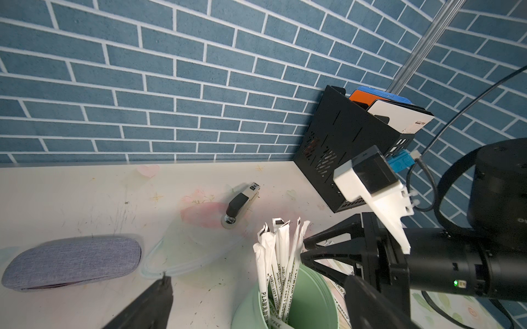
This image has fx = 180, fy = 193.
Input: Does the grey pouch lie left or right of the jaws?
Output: Left
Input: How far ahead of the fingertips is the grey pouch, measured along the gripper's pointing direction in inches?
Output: 5.7 inches
